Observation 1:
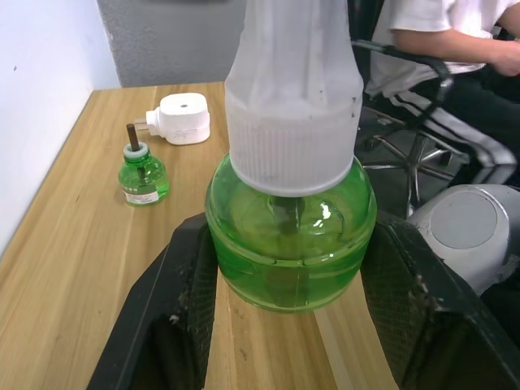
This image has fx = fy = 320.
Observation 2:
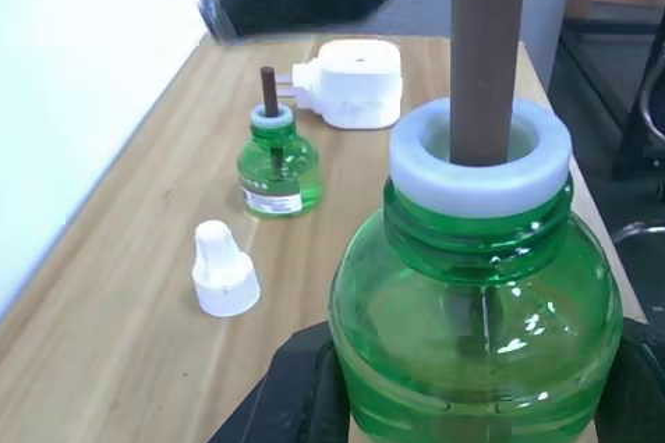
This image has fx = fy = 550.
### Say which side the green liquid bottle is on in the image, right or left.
Right.

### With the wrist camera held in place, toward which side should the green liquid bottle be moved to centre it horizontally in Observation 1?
Right.

